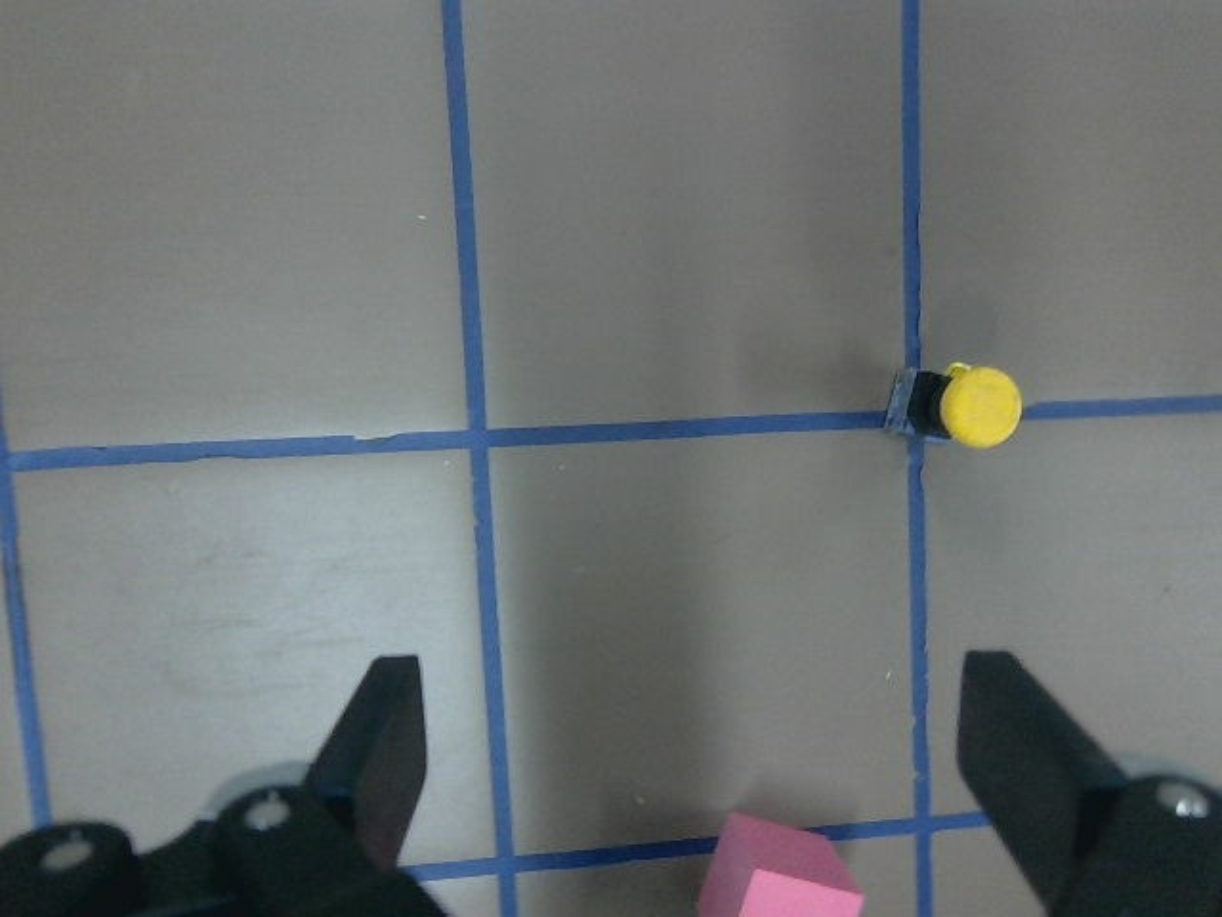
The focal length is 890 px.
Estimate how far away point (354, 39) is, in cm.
44.6
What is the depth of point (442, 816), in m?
0.490
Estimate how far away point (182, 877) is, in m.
0.096
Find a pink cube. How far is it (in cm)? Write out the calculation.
Position in the image: (774, 870)
Endpoints: (713, 864), (844, 864)
Apparent span = 844 − 713 = 131 px
Physical span ≈ 7.1 cm
Distance = focal length × physical span ÷ apparent span = 890 × 7.1 ÷ 131 = 48.2 cm
